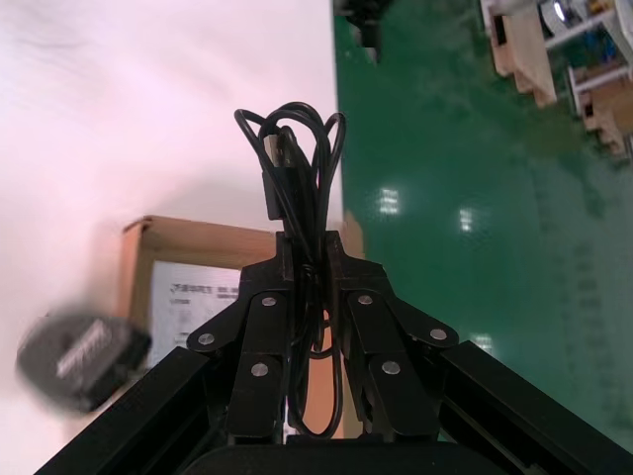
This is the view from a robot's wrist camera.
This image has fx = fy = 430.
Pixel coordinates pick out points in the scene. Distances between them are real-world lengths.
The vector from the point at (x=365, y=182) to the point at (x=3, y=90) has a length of 1.53 m.
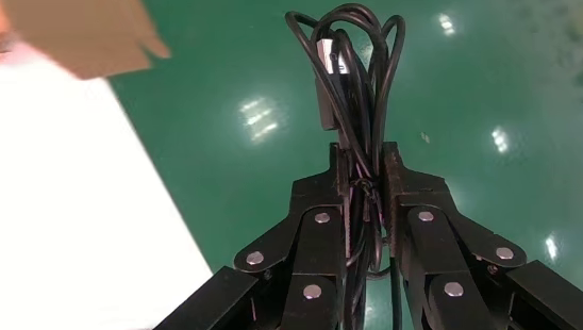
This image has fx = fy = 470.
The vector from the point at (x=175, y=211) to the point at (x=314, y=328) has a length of 0.41 m.
